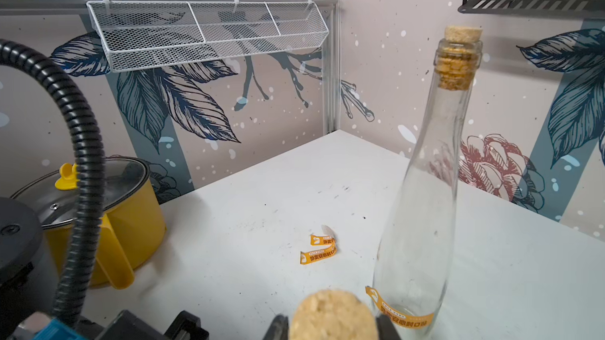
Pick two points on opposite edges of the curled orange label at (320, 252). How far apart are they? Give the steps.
Physical size ≈ 6.2 cm
Edges: (300, 259), (336, 248)
Apparent size = √((336 - 300)² + (259 - 248)²) = 38 px
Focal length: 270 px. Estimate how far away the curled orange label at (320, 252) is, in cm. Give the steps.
Distance from the camera = focal length · physical size / apparent size = 270 · 6.2 / 38 = 44.1 cm
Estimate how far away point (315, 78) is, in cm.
81.9
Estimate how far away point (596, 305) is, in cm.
37.8
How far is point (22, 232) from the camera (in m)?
0.136
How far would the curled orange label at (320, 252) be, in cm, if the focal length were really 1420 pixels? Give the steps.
Distance from the camera = focal length · physical size / apparent size = 1420 · 6.2 / 38 = 231.7 cm
